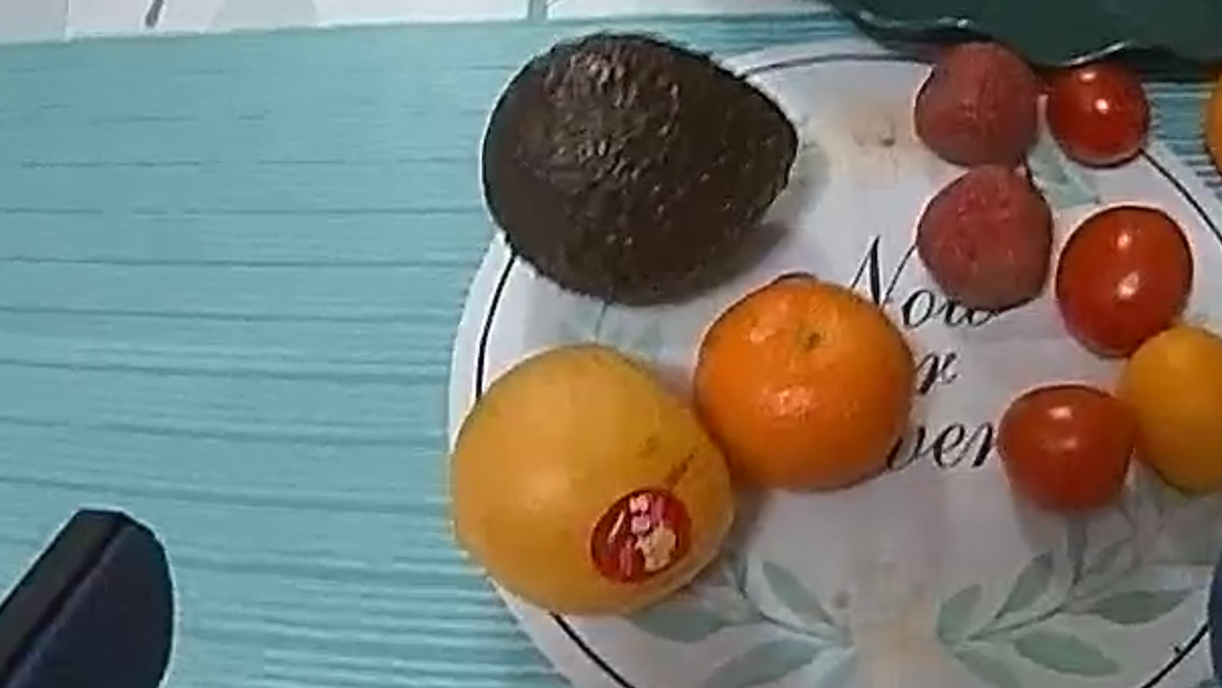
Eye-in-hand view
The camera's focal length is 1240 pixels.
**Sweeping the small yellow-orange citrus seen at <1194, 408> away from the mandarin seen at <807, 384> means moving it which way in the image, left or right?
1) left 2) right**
2

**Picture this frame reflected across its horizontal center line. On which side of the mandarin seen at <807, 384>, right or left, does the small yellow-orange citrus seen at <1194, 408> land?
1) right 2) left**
1

